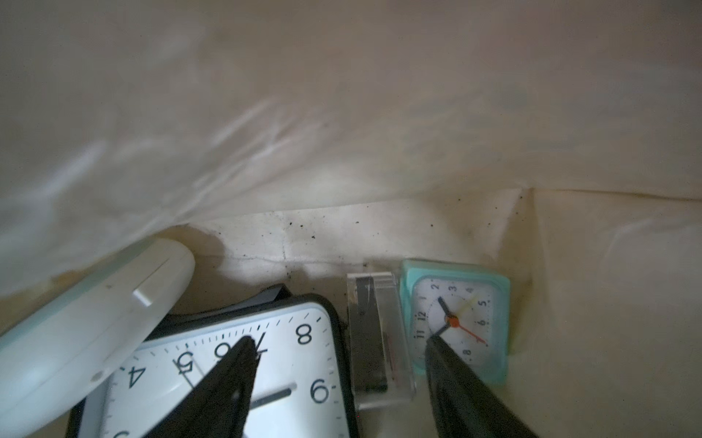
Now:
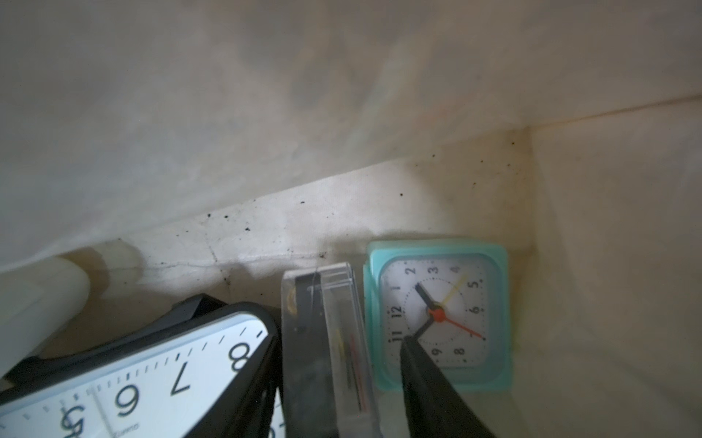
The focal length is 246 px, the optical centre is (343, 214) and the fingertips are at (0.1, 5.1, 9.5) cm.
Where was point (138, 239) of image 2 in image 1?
[232, 235]
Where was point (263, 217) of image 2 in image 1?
[327, 229]
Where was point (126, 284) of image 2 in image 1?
[214, 268]
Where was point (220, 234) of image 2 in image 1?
[293, 238]
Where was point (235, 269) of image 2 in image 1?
[296, 267]
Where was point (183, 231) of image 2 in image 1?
[267, 233]
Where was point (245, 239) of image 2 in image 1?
[309, 244]
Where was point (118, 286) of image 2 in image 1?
[208, 269]
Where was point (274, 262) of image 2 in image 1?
[327, 265]
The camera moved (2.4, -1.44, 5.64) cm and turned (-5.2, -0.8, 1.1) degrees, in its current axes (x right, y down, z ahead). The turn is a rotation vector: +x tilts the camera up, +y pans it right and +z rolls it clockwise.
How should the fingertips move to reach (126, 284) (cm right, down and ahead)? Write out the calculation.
Match in image 1: (214, 268)
Lens distortion: small
With the camera's turn undone = (214, 268) rotated by (5.2, 0.8, -1.1) degrees = (221, 247)
Disparity in x = 221 − 126 = 95 px
Pixels from centre = 221 − 343 = -122 px
Depth = (focal length × move right − pixels from centre × move ahead) / disparity = (246 × 2.4 − (-122) × 5.64) / 95 = (590.4 − (-688.08)) / 95 = 1278.48 / 95 = 13.5 cm
Right of the camera ≈ -11.9 cm
Down from the camera ≈ 3.6 cm
From the fingertips = (right, down, depth) − fingertips = (-11.9, 3.6, 13.5) − (0.1, 5.1, 9.5) = (-12.0, -1.5, 4.0) cm
Would the fingertips close on that exact spot? no
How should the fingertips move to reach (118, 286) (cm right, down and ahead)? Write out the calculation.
Match in image 1: (208, 269)
Lens distortion: small
With the camera's turn undone = (208, 269) rotated by (5.2, 0.8, -1.1) degrees = (215, 248)
Disparity in x = 215 − 118 = 97 px
Pixels from centre = 215 − 343 = -128 px
Depth = (focal length × move right − pixels from centre × move ahead) / disparity = (246 × 2.4 − (-128) × 5.64) / 97 = (590.4 − (-721.92)) / 97 = 1312.32 / 97 = 13.5 cm
Right of the camera ≈ -12.4 cm
Down from the camera ≈ 3.7 cm
From the fingertips = (right, down, depth) − fingertips = (-12.4, 3.7, 13.5) − (0.1, 5.1, 9.5) = (-12.5, -1.4, 4.0) cm
Would the fingertips close on that exact spot? no
